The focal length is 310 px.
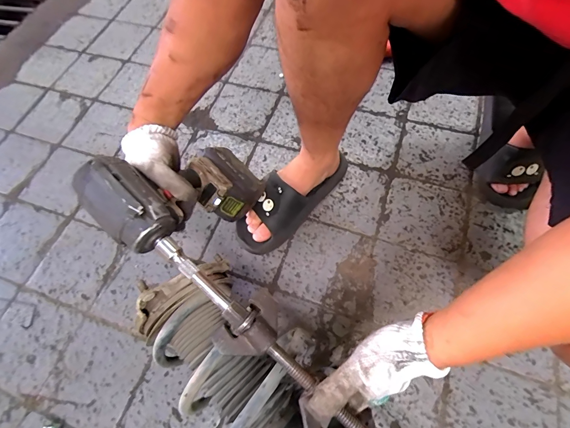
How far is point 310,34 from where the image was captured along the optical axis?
0.932 ft

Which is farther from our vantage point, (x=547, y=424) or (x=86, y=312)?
(x=86, y=312)

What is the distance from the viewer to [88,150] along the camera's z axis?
752 mm

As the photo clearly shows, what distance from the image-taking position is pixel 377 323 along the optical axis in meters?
0.52

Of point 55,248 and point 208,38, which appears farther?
point 55,248

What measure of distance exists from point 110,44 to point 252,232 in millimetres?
747

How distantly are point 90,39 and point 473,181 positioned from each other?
1.11 m

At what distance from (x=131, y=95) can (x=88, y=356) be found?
2.040 feet

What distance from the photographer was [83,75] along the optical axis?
2.814ft

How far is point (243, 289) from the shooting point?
1.850 ft

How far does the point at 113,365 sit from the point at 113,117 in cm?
57.2

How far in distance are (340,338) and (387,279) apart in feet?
0.43

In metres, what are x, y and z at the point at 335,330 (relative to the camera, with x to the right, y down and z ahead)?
(0.087, 0.198, 0.525)

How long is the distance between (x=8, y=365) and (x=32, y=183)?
0.41m

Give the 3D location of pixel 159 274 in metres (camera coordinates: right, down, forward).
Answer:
(-0.242, 0.117, 0.594)

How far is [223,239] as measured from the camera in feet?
2.01

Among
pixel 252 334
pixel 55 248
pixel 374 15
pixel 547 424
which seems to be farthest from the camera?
pixel 55 248

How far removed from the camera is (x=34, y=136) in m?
0.80

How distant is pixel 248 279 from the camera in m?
0.57

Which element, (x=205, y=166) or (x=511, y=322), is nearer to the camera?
(x=511, y=322)

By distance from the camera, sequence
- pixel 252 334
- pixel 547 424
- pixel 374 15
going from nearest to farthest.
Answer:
1. pixel 374 15
2. pixel 252 334
3. pixel 547 424

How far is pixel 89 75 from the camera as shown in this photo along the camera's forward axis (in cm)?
85.1

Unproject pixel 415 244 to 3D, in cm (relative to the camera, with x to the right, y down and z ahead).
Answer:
(24.5, 5.8, 57.8)
